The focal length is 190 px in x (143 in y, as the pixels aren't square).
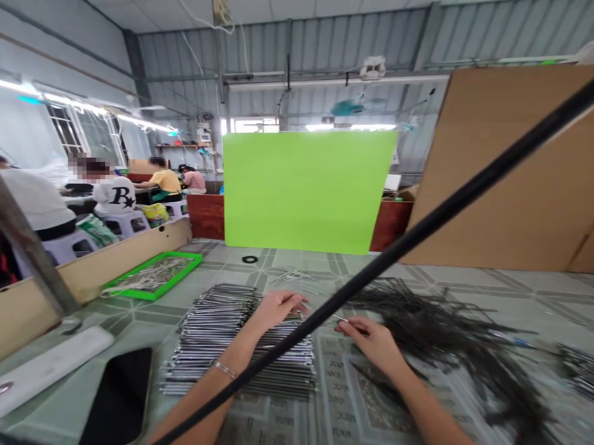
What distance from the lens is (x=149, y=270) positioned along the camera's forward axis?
566 millimetres

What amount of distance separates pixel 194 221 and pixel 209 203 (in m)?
0.15

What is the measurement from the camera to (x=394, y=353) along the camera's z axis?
34.6 cm

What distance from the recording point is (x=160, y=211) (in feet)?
8.25

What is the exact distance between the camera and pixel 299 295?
1.251 ft

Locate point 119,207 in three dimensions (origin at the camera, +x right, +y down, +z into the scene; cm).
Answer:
(-210.5, -23.1, 201.2)

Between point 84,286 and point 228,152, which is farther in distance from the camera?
point 228,152

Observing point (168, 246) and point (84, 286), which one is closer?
point (84, 286)

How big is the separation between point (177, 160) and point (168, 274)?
398.9 cm

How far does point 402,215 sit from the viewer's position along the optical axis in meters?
0.81

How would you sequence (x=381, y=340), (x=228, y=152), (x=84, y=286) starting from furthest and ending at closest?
1. (x=228, y=152)
2. (x=84, y=286)
3. (x=381, y=340)

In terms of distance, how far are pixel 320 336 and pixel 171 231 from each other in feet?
2.24

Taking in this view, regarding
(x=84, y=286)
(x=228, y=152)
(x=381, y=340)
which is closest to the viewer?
(x=381, y=340)

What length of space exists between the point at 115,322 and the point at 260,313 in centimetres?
35.9

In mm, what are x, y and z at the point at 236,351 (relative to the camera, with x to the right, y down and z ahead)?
(-96, 269, 290)

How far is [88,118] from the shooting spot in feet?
6.21

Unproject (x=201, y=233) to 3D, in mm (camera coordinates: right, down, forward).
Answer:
(-458, 73, 872)

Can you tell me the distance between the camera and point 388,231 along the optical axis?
34.14 inches

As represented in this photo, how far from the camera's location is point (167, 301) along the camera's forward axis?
47.0 cm

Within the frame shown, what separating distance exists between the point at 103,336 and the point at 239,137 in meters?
0.83

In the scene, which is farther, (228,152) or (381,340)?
(228,152)

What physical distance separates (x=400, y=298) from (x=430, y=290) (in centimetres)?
16.8

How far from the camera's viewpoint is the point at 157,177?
2.55m
